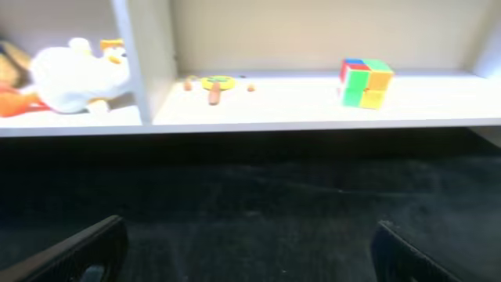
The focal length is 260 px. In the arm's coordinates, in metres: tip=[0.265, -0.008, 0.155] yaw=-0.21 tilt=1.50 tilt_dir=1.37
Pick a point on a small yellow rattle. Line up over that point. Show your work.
Small yellow rattle: pixel (216, 84)
Spot straight below the gripper: below the image
Gap right in the image ≈ -0.057 m
Gap up in the image ≈ 0.298 m
Image right, in the arm's axes = (cos(yaw), sin(yaw)) = (cos(-0.21), sin(-0.21)) = (0.978, -0.208)
Image up, in the arm's axes = (-sin(yaw), cos(yaw)) = (0.208, 0.978)
Move = gap right × image right + gap up × image up = -0.057 × (0.978, -0.208) + 0.298 × (0.208, 0.978) = (0.006, 0.303) m
Target = tip + move = (0.265, -0.008) + (0.006, 0.303) = (0.271, 0.295) m
Distance to move = √(0.006² + 0.303²) = 0.303 m
Already lined up (within 0.02 m)? 0.303 ≥ 0.02, so no
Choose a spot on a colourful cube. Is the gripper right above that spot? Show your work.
Colourful cube: pixel (365, 81)
Spot straight below the gripper: below the image
Gap right in the image ≈ 0.137 m
Gap up in the image ≈ 0.241 m
Image right, in the arm's axes = (cos(yaw), sin(yaw)) = (cos(-0.21), sin(-0.21)) = (0.978, -0.208)
Image up, in the arm's axes = (-sin(yaw), cos(yaw)) = (0.208, 0.978)
Move = gap right × image right + gap up × image up = 0.137 × (0.978, -0.208) + 0.241 × (0.208, 0.978) = (0.184, 0.207) m
Target = tip + move = (0.265, -0.008) + (0.184, 0.207) = (0.449, 0.199) m
Distance to move = √(0.184² + 0.207²) = 0.277 m
Lined up (within 0.02 m)? 0.277 ≥ 0.02, so no
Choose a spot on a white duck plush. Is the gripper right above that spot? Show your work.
White duck plush: pixel (74, 74)
Spot straight below the gripper: below the image
Gap right in the image ≈ -0.190 m
Gap up in the image ≈ 0.194 m
Image right, in the arm's axes = (cos(yaw), sin(yaw)) = (cos(-0.21), sin(-0.21)) = (0.978, -0.208)
Image up, in the arm's axes = (-sin(yaw), cos(yaw)) = (0.208, 0.978)
Move = gap right × image right + gap up × image up = -0.190 × (0.978, -0.208) + 0.194 × (0.208, 0.978) = (-0.145, 0.229) m
Target = tip + move = (0.265, -0.008) + (-0.145, 0.229) = (0.120, 0.221) m
Distance to move = √((-0.145)² + 0.229²) = 0.271 m
Lined up (within 0.02 m)? 0.271 ≥ 0.02, so no
